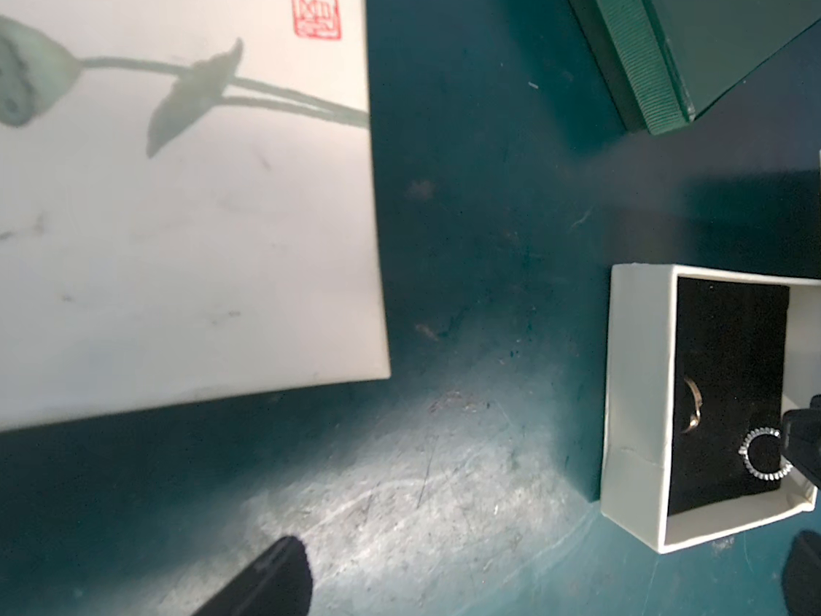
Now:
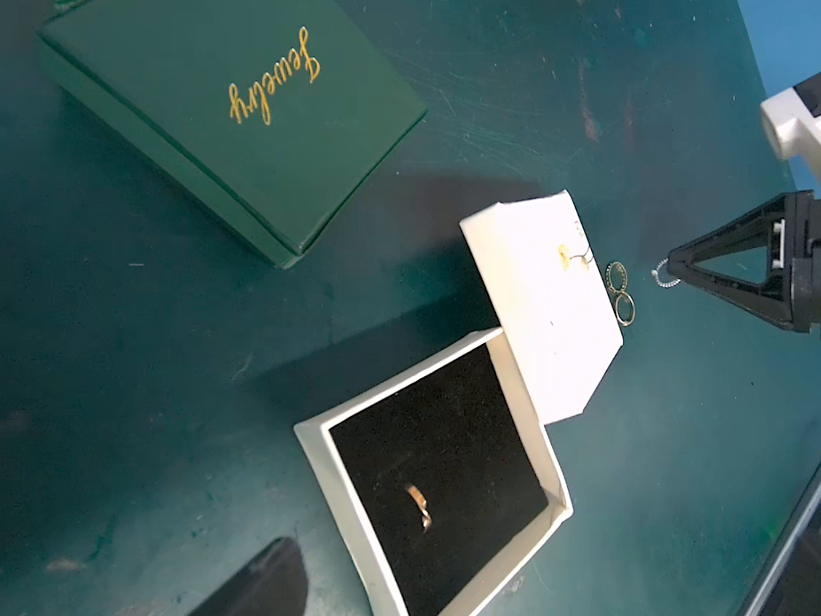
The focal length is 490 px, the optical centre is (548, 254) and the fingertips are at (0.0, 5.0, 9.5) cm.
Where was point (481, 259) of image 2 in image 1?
out of view
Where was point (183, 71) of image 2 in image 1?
out of view
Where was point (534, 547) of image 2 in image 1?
[765, 518]
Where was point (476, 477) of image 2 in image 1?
[737, 415]
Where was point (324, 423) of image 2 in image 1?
[674, 267]
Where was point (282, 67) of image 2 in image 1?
out of view
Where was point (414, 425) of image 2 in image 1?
[711, 326]
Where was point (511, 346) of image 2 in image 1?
out of view
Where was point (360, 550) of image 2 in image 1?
[638, 410]
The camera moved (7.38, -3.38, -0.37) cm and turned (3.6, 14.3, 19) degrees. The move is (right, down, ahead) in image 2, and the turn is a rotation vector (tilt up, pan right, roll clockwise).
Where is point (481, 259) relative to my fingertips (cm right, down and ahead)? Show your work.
In image 1: out of view, so can't triangulate
Estimated depth ≈ 20.4 cm
Right of the camera = (x - centre x) * depth / focal length = (481 - 548) * 20.4 / 490 = -2.8 cm
Down from the camera = (y - centre y) * depth / focal length = (259 - 254) * 20.4 / 490 = 0.2 cm
Offset = (right, down, depth) - fingertips = (-2.8, 0.2, 20.4) - (0.0, 5.0, 9.5) = (-2.8, -4.8, 10.9) cm
If I closed now, would that point be between the fingertips? no
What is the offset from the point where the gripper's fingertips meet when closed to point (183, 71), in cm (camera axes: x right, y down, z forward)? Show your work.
In image 1: out of view, so can't triangulate
Estimated depth ≈ 14.7 cm
Right of the camera ≈ -11.0 cm
Down from the camera ≈ -5.2 cm
Offset = (right, down, depth) - fingertips = (-11.0, -5.2, 14.7) - (0.0, 5.0, 9.5) = (-11.0, -10.2, 5.2) cm
If I closed now, would that point be between the fingertips? no
